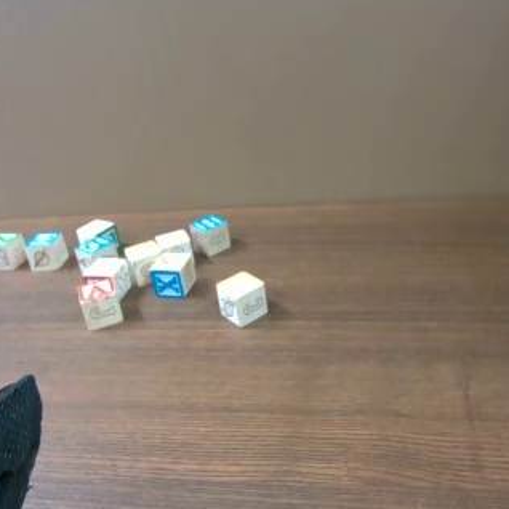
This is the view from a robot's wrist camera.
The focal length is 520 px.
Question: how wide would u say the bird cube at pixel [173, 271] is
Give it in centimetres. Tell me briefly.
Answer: Side to side, the width of the bird cube at pixel [173, 271] is about 4 centimetres.

